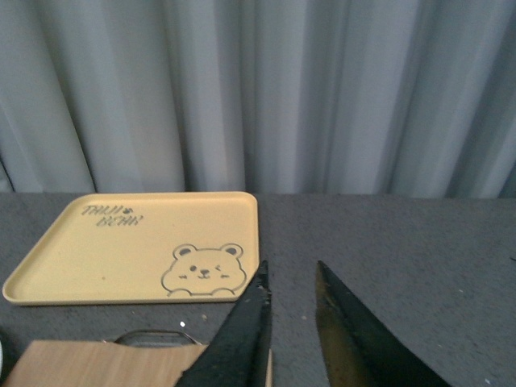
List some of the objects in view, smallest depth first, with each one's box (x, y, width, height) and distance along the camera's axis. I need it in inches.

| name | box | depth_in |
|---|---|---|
| yellow bear tray | [3, 192, 256, 113] | 18.2 |
| gray curtain | [0, 0, 516, 198] | 20.2 |

